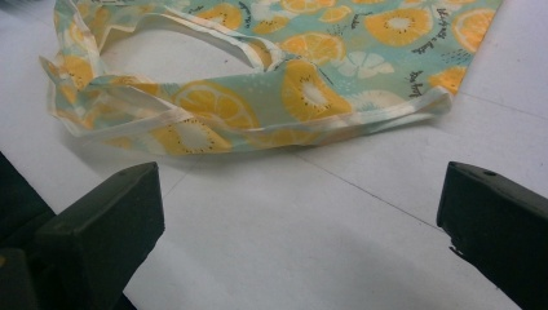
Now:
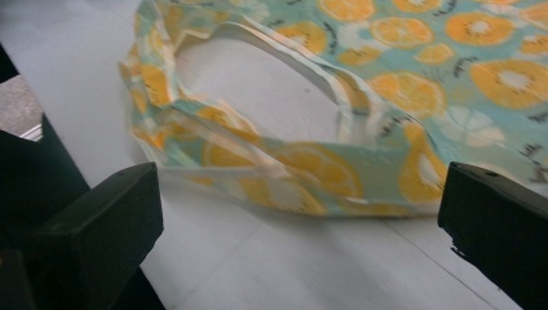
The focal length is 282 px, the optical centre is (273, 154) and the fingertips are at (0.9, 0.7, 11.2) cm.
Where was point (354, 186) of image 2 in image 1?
[248, 115]
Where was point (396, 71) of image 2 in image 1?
[303, 33]
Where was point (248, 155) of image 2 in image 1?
[155, 107]
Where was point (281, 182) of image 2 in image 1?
[187, 125]
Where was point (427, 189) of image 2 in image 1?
[312, 107]
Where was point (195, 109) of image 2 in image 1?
[109, 79]
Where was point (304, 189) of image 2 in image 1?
[208, 128]
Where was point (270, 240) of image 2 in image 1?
[193, 187]
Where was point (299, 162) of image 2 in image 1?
[197, 101]
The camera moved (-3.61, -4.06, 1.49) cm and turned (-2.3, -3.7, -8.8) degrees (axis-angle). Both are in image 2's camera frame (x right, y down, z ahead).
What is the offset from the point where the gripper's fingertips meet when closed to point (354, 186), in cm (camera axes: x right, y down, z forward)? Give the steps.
Match in image 1: (248, 115)
Lens distortion: small
Without the rotation = (248, 115) rotated by (2.3, 3.7, 8.8) degrees = (273, 102)
Parallax in y = 102 - 186 = -84 px
Pixels from centre = 102 - 154 = -52 px
Depth = (focal length × move down - pixels from centre × move ahead) / parallax = (282 × (-4.06) - (-52) × 1.49) / (-84) = (-1144.92 - (-77.48)) / (-84) = -1067.44 / (-84) = 12.7 cm
Right of the camera = (x - centre x) × depth / focal length = (354 - 273) × 12.7 / 282 = 3.6 cm
Down from the camera = (y - centre y) × depth / focal length = (186 - 154) × 12.7 / 282 = 1.4 cm
From the fingertips = (right, down, depth) - fingertips = (3.6, 1.4, 12.7) - (0.9, 0.7, 11.2) = (2.7, 0.7, 1.5) cm
Between the fingers? maybe
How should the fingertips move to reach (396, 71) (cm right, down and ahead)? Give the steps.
Match in image 1: (303, 33)
Lens distortion: small
Without the rotation = (303, 33) rotated by (2.3, 3.7, 8.8) degrees = (342, 26)
Parallax in x = 342 - 396 = -54 px
Pixels from centre = 342 - 273 = 69 px
Depth = (focal length × move right - pixels from centre × move ahead) / parallax = (282 × (-3.61) - 69 × 1.49) / (-54) = (-1018.02 - 102.81) / (-54) = -1120.83 / (-54) = 20.8 cm
Right of the camera = (x - centre x) × depth / focal length = (396 - 273) × 20.8 / 282 = 9.1 cm
Down from the camera = (y - centre y) × depth / focal length = (71 - 154) × 20.8 / 282 = -6.1 cm
From the fingertips = (right, down, depth) - fingertips = (9.1, -6.1, 20.8) - (0.9, 0.7, 11.2) = (8.2, -6.8, 9.6) cm
Between the fingers? no
